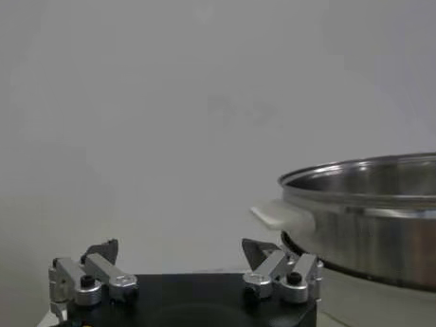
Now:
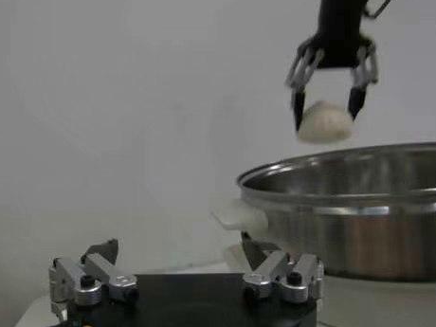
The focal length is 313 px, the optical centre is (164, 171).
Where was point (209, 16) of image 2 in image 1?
[250, 16]
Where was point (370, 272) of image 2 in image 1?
[429, 281]
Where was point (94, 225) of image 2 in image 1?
[123, 222]
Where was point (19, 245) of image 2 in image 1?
[50, 237]
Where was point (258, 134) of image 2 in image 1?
[295, 137]
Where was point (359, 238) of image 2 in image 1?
[418, 243]
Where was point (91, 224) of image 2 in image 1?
[121, 221]
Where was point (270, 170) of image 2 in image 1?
[310, 173]
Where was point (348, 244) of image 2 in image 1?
[404, 249]
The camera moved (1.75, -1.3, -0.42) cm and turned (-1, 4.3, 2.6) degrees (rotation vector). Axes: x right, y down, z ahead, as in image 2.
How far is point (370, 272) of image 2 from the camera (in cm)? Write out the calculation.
Same point in image 1: (429, 281)
Lens distortion: small
Corrected for the turn = (429, 281) rotated by (1, -4.3, -2.6) degrees = (394, 258)
Disparity in x = 394 − 370 = 24 px
Pixels from centre = 394 − 164 = 230 px
Depth = (focal length × move right − pixels from centre × move ahead) / disparity = (313 × 1.75 − 230 × (-0.42)) / 24 = (547.75 − (-96.6)) / 24 = 644.35 / 24 = 26.8 cm
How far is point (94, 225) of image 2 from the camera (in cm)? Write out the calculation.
Same point in image 1: (123, 222)
Lens distortion: small
Corrected for the turn = (123, 222) rotated by (1, -4.3, -2.6) degrees = (101, 219)
Disparity in x = 101 − 94 = 7 px, too small to triangulate
Depth ≈ 66.9 cm
